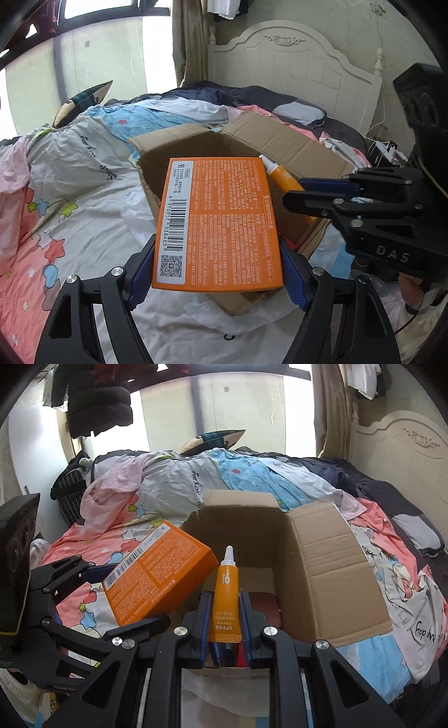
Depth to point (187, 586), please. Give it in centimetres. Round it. 13 cm
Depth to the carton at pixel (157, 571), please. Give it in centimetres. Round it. 13 cm
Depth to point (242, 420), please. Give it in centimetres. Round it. 105 cm
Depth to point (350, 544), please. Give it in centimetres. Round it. 17 cm
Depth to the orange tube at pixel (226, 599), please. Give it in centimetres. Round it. 11 cm
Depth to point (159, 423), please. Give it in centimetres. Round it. 101 cm
